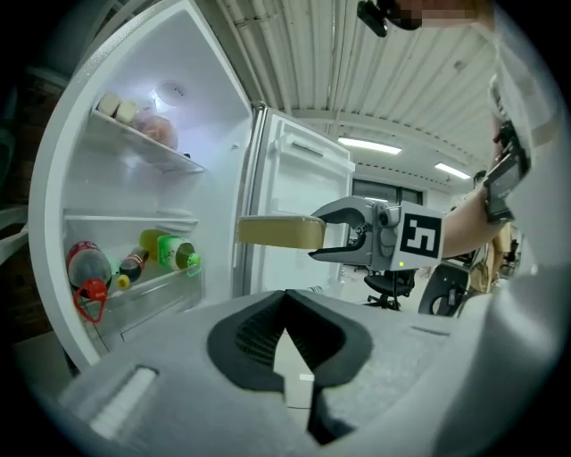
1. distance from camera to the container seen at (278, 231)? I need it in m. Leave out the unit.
0.193
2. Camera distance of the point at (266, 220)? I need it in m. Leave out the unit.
0.203
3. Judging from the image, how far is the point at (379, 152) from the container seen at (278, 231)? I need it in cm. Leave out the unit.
344.6
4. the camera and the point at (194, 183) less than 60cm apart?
yes
